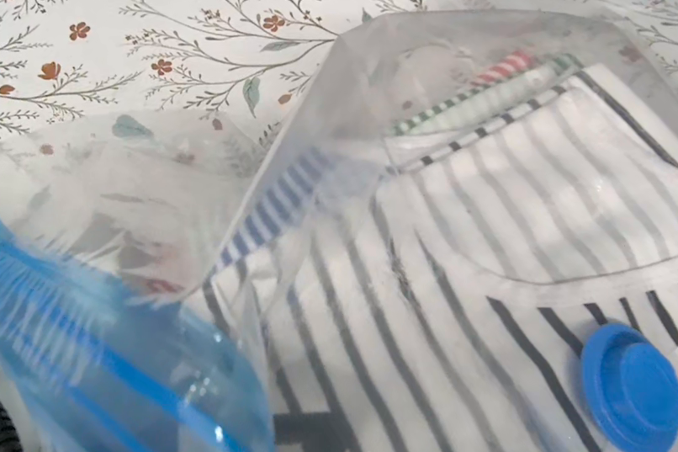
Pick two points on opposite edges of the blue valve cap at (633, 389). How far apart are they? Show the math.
Physical size ≈ 4.3 cm
Edges: (598, 425), (666, 357)
Size in the image = √((666 − 598)² + (425 − 357)²) = 96 px
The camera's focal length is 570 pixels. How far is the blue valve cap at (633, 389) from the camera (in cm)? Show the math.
Distance = focal length × physical size / size in the image = 570 × 4.3 / 96 = 25.5 cm
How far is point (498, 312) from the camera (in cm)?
26.1
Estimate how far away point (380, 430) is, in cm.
24.3
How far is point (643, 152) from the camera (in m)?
0.290
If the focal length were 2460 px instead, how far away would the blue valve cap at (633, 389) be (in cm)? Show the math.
Distance = focal length × physical size / size in the image = 2460 × 4.3 / 96 = 110.2 cm
